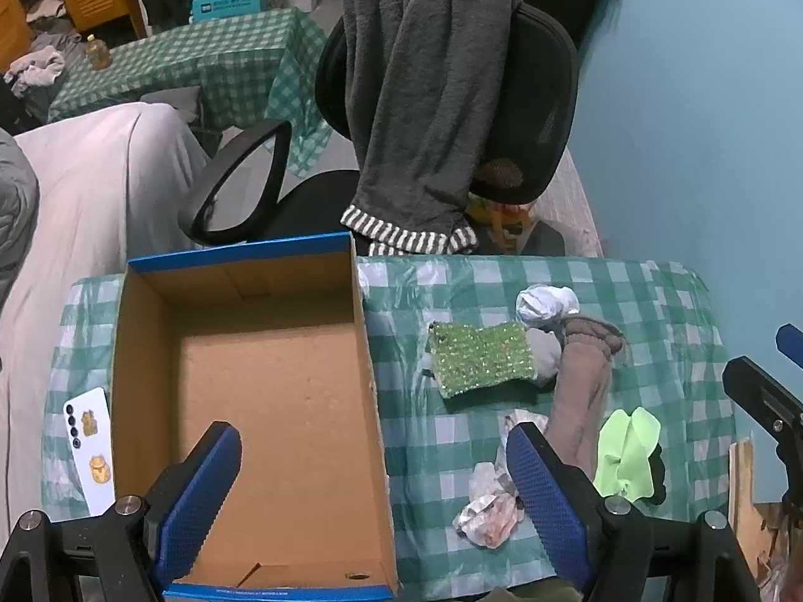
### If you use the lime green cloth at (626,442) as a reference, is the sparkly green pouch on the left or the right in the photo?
left

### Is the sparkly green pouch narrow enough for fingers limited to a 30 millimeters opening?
no

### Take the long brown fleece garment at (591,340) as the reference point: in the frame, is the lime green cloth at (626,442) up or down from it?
down

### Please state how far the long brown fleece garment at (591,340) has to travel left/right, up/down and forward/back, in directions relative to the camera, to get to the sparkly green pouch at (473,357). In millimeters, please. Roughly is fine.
left by 126, down by 17, forward by 29

